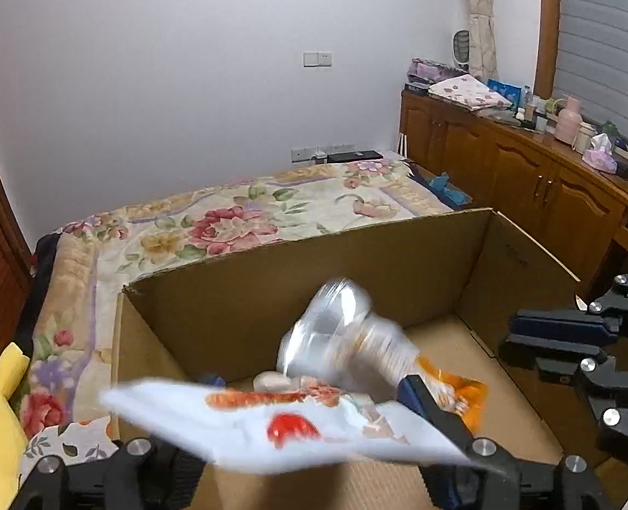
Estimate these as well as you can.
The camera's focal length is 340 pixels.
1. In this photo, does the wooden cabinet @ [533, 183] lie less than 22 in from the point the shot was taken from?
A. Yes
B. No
B. No
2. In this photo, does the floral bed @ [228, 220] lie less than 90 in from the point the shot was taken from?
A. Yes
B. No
A. Yes
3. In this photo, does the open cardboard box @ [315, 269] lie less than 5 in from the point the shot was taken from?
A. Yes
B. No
B. No
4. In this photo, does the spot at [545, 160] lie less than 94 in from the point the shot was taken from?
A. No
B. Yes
B. Yes
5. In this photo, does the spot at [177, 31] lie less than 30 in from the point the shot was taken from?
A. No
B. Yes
A. No
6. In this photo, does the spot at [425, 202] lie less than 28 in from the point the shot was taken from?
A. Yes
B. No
B. No
